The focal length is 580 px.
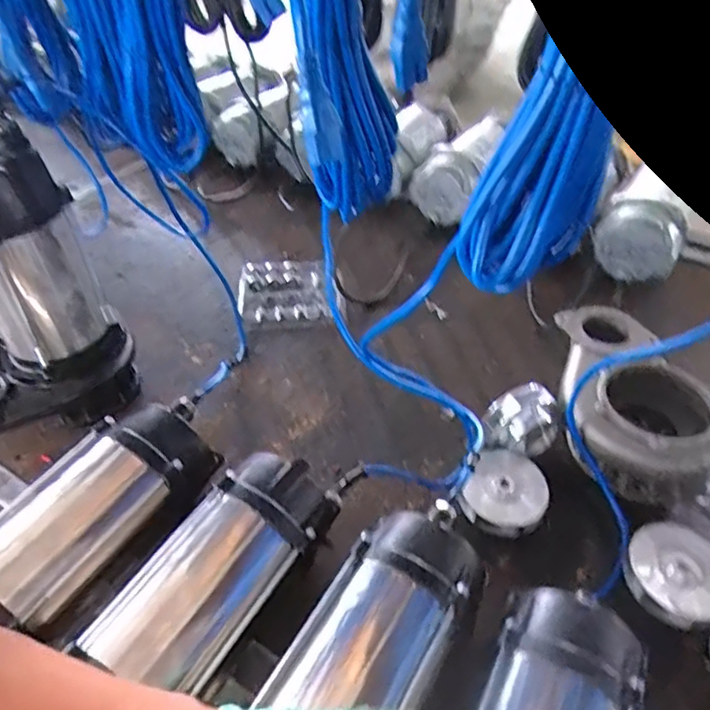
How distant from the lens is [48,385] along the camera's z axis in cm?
70.2

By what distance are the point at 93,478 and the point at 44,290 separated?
231 mm

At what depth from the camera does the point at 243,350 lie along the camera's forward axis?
867 mm

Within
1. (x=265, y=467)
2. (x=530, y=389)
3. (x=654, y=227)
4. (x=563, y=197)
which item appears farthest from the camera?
(x=654, y=227)

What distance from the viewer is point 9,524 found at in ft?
1.772

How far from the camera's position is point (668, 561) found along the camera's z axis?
1.936ft

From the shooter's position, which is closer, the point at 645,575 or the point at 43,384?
the point at 645,575

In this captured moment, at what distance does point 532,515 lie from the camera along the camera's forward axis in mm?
626

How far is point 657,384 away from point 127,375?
68.4 cm

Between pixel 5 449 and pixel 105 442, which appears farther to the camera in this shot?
pixel 5 449

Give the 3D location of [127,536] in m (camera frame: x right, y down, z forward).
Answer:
(-0.220, 0.175, 0.560)

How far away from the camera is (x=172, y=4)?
1.788 feet

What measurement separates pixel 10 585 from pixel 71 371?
0.282m

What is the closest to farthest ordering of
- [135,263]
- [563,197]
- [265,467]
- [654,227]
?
[563,197], [265,467], [654,227], [135,263]

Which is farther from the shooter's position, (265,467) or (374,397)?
(374,397)

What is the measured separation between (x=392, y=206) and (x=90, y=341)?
61.0 cm

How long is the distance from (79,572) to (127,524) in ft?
0.183

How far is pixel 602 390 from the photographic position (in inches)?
27.15

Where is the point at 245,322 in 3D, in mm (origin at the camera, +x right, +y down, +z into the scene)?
(-173, -51, 913)

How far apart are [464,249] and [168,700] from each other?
34.6 cm

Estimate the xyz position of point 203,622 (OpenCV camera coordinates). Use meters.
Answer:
(-0.130, 0.229, 0.497)

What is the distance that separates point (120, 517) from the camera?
1.804 ft

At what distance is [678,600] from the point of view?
57.1 cm
